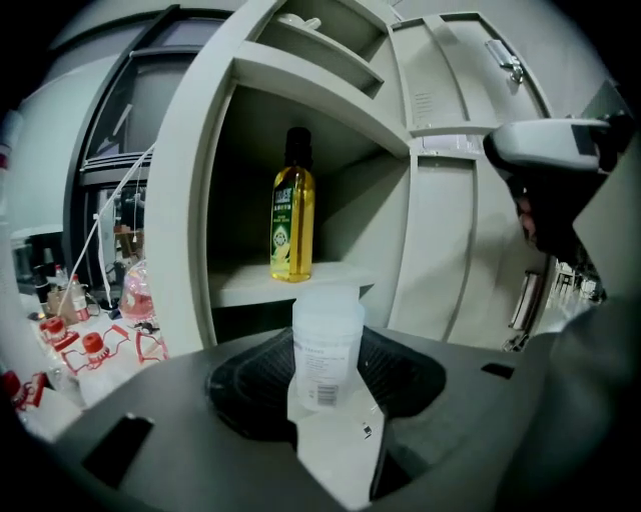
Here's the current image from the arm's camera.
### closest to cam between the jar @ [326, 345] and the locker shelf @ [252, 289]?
The jar

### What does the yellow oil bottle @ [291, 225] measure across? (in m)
About 0.056 metres

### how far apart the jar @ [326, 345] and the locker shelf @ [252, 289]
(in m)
About 0.113 metres

